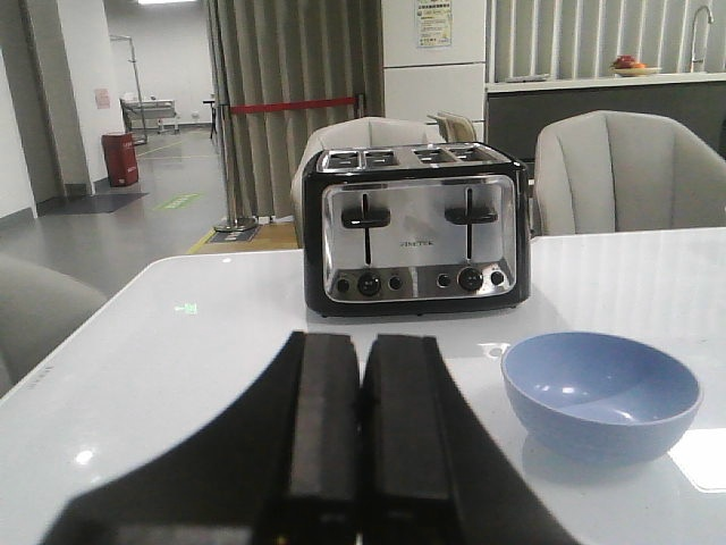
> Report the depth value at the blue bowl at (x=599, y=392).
46 cm.
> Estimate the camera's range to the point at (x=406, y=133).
155 cm.
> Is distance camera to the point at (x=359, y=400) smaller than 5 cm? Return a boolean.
False
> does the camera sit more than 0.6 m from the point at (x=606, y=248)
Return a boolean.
True
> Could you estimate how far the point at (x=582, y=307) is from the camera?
66 cm.
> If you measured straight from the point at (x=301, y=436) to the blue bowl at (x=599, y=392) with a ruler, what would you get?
44 cm.
